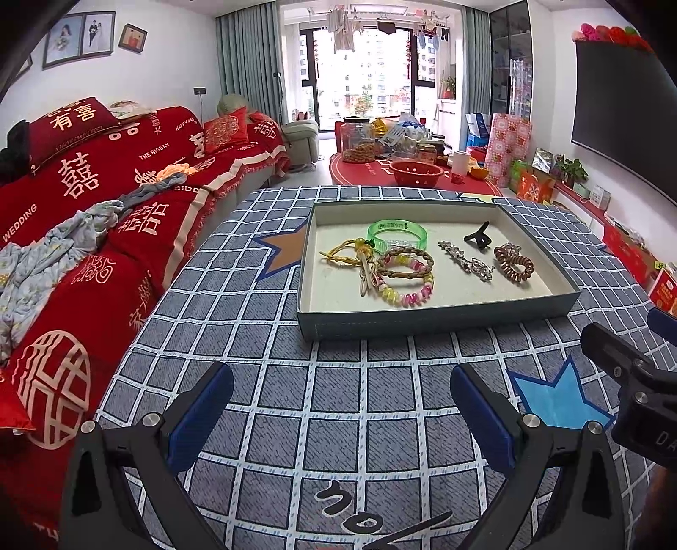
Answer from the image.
What's the range from the camera to pixel (320,72)? Round it. Use a full sentence.
The distance from the camera to pixel (320,72) is 330 cm.
Next: pixel (507,362) or pixel (319,501), which is closer to the camera? Use a full sentence.
Of pixel (507,362) and pixel (319,501), the shallower in depth is pixel (319,501).
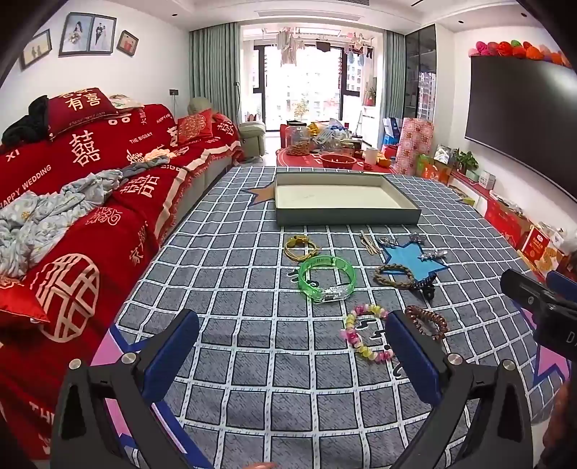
What's the range from the camera to pixel (458,255)? Round it. Use a full sentence.
The distance from the camera to pixel (458,255) is 32 cm.
Next: pixel (273,189) or pixel (122,307), which is closer to the camera? Use a full sentence.
Of pixel (273,189) and pixel (122,307), the shallower in depth is pixel (122,307).
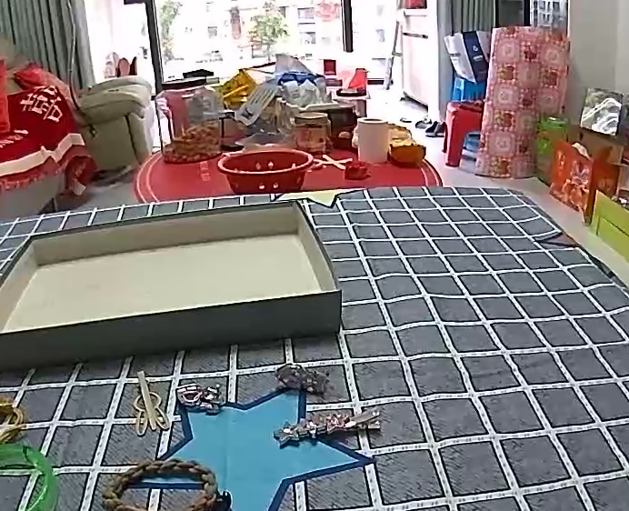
What's the range from the camera to pixel (234,488)? Round it. Use a full sentence.
The distance from the camera to pixel (234,488) is 28 cm.
Next: pixel (534,8) or pixel (566,222), which is closer to the camera? Use a full sentence.
Of pixel (534,8) and pixel (566,222), the shallower in depth is pixel (566,222).
